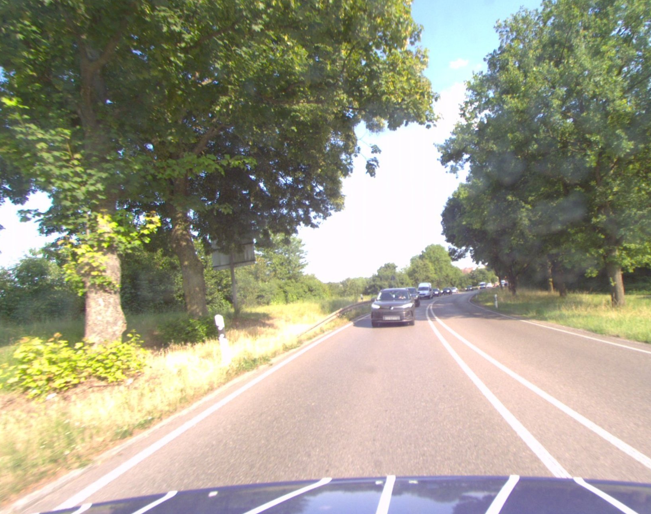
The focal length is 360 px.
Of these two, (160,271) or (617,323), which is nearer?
(617,323)

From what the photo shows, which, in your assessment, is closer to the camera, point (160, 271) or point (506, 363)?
point (506, 363)

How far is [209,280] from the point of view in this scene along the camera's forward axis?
27668 mm

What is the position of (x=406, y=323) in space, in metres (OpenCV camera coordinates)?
(3.59, 2.84, 15.17)

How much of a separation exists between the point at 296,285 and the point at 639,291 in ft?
119

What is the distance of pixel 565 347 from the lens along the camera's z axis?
8.41 metres

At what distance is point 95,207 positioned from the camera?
6.90 meters

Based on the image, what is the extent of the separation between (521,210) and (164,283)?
23.6m

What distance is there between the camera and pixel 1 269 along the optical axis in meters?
21.8

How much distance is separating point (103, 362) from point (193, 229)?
7.89 metres

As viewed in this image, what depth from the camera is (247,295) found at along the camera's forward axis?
3410 centimetres

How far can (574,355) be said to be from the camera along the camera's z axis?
7.34 m

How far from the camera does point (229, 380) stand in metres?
6.67

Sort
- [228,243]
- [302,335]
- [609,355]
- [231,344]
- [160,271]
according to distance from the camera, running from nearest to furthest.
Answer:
1. [609,355]
2. [231,344]
3. [302,335]
4. [228,243]
5. [160,271]

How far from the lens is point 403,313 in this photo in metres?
15.0

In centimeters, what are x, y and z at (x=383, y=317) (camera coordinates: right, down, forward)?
(243, 245, 1452)

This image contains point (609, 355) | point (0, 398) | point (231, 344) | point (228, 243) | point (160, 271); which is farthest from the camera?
point (160, 271)

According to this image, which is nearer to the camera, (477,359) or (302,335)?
(477,359)

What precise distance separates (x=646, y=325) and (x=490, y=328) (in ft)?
17.6

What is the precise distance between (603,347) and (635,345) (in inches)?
49.0

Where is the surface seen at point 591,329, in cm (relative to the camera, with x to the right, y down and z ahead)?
(937, 249, 1117)

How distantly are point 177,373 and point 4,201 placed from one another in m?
7.88

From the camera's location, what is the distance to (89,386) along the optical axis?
5852 millimetres
